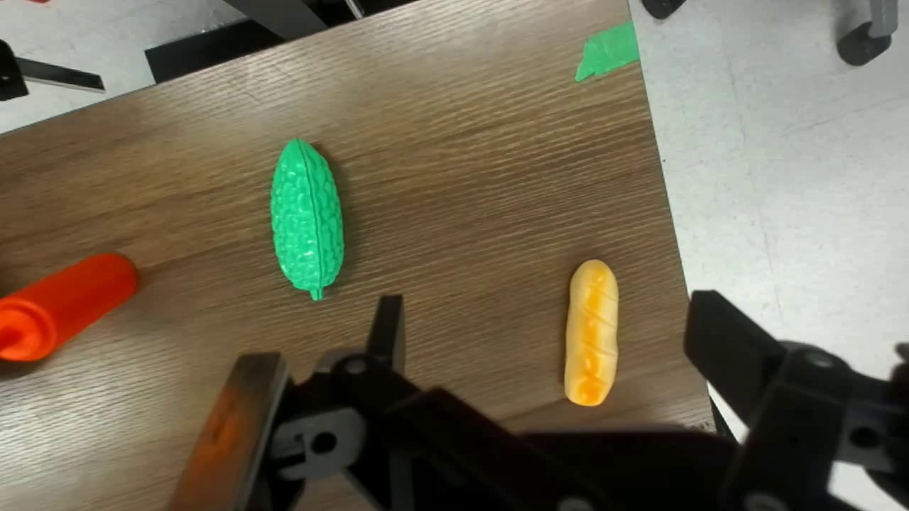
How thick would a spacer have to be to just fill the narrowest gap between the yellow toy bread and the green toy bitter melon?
Approximately 6 inches.
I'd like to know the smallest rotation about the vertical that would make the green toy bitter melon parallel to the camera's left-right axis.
Approximately 86 degrees.
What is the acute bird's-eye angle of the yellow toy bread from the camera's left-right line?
Approximately 87 degrees.
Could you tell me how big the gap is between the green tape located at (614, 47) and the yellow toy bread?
Approximately 5 inches.
